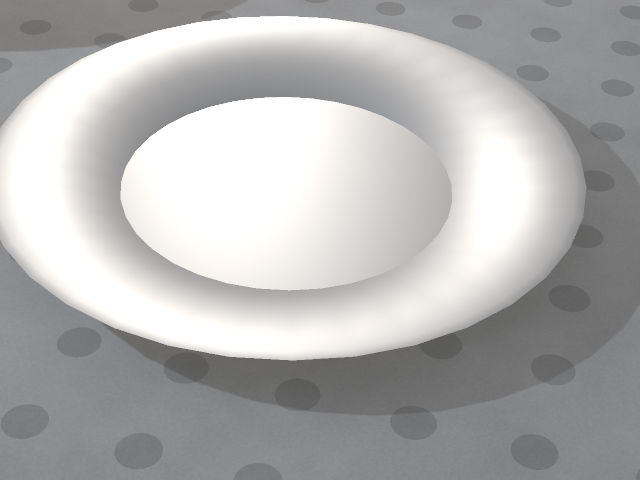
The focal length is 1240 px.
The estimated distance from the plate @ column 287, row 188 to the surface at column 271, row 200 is 0.8 centimetres.
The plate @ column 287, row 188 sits 38.9 centimetres from the camera.
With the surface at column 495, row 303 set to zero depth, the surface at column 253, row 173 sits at 6.3 centimetres.
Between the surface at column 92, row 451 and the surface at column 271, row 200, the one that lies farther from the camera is the surface at column 271, row 200.
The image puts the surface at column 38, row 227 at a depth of 35.5 centimetres.
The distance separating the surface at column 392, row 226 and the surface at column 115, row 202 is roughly 8.5 centimetres.
